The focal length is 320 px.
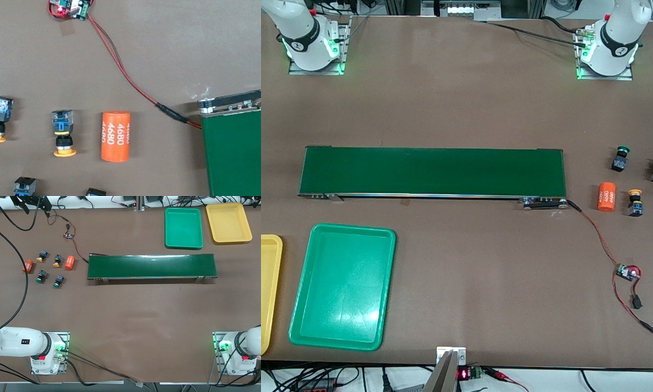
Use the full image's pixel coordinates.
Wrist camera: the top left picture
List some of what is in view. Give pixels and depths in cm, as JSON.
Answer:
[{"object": "small circuit board", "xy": [73, 5], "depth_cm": 53.4}]

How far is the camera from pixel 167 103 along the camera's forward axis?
56.1 cm

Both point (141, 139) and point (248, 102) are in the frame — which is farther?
point (141, 139)

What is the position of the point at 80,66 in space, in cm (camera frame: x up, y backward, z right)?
(5.4, -55.3, -8.7)

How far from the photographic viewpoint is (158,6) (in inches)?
21.63

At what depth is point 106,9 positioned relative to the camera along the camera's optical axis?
54.8cm

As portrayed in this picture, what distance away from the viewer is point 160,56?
1.822 feet

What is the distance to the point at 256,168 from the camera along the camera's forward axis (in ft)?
1.639

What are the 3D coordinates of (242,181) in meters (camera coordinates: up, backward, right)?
(-0.128, -0.501, 0.170)

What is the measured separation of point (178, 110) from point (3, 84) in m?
0.308

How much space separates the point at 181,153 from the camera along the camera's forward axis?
0.567 meters

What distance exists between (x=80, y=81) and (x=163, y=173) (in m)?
0.216

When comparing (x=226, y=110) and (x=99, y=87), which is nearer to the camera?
(x=226, y=110)

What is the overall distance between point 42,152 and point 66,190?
0.082 meters

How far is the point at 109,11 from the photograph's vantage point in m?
0.548

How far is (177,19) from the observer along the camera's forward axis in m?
0.552

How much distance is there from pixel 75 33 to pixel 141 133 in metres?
0.205
